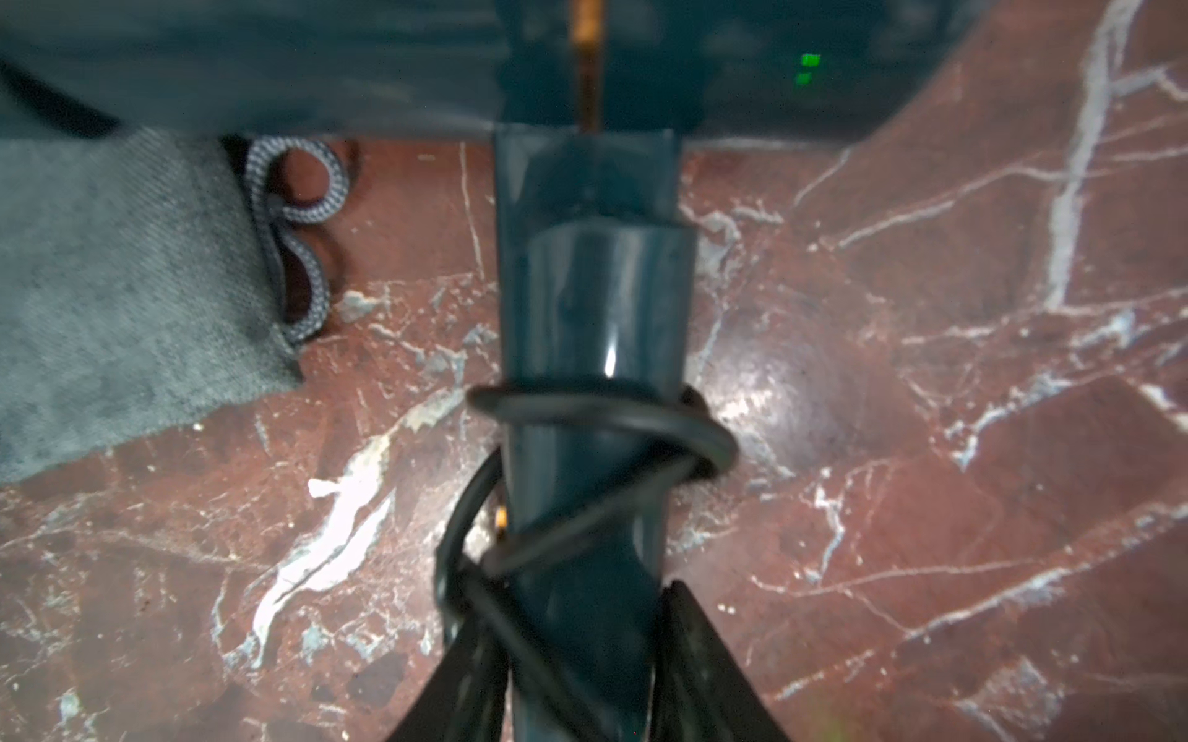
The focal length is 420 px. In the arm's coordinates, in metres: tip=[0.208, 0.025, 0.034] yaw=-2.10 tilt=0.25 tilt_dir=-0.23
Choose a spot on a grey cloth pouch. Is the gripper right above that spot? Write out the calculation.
Grey cloth pouch: at (142, 338)
Where the gripper would land: (593, 529)
Error right in the picture ≈ -0.101 m
Error up in the picture ≈ 0.054 m
Picture right, in the arm's axes = (cos(yaw), sin(yaw)) = (cos(-2.10), sin(-2.10)) = (-0.505, -0.863)
Picture up, in the arm's axes = (-sin(yaw), cos(yaw)) = (0.863, -0.505)
Move = error right × picture right + error up × picture up = -0.101 × (-0.505, -0.863) + 0.054 × (0.863, -0.505) = (0.098, 0.060) m
Goal = tip + move = (0.208, 0.025) + (0.098, 0.060) = (0.306, 0.085) m
Length of the move = √(0.098² + 0.060²) = 0.115 m
Lined up (within 0.02 m)? 0.115 ≥ 0.02, so no
